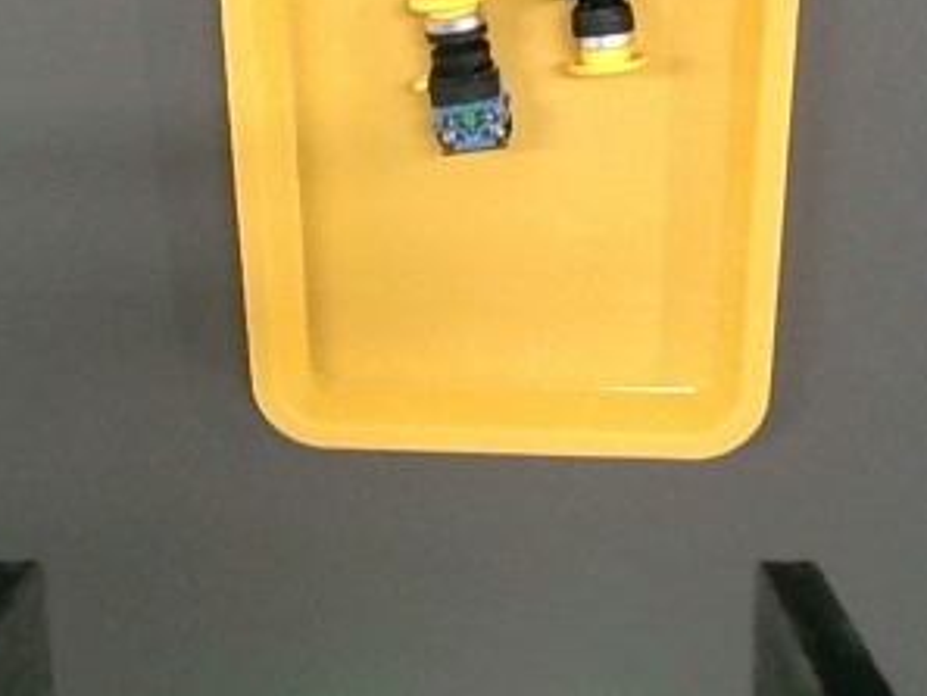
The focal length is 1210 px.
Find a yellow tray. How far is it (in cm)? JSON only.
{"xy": [563, 291], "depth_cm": 63.1}
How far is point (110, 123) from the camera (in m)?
0.624
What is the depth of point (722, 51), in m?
0.585
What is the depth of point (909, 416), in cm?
63.6
